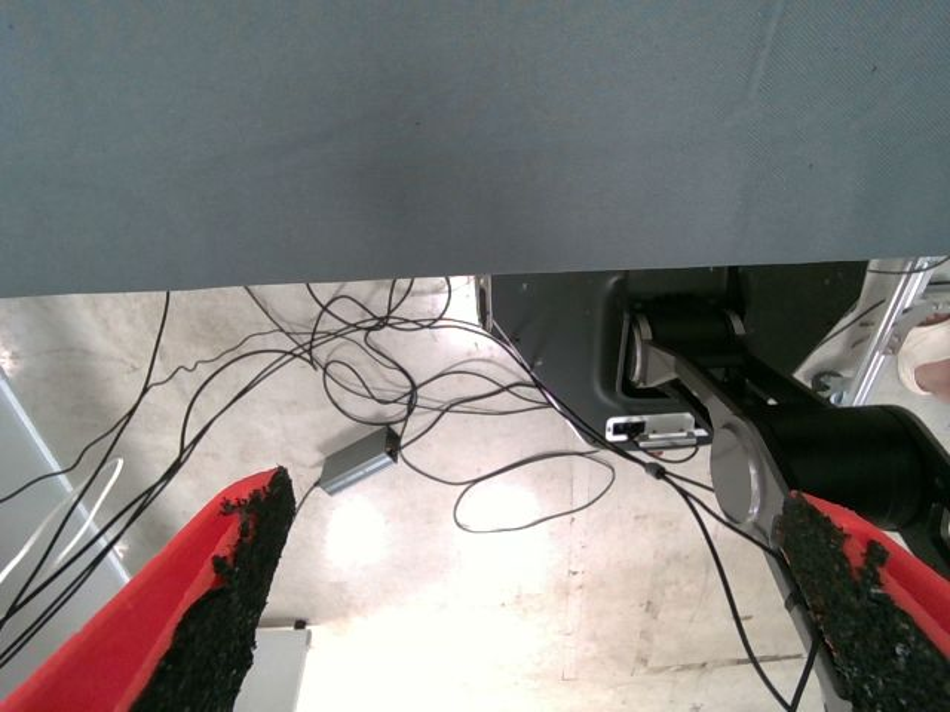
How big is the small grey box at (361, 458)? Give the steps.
Real size ≈ 21.4 cm
Edges: (320, 480), (398, 440)
Size in the image = √((398 − 320)² + (480 − 440)²) = 88 px
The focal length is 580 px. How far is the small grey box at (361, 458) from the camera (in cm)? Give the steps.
Distance from the camera = focal length × real size ÷ size in the image = 580 × 21.4 ÷ 88 = 141.0 cm
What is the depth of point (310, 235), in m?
0.24
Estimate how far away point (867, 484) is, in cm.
51.5
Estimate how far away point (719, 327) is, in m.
0.88
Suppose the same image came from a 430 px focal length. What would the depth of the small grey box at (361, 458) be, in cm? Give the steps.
Distance from the camera = focal length × real size ÷ size in the image = 430 × 21.4 ÷ 88 = 104.6 cm
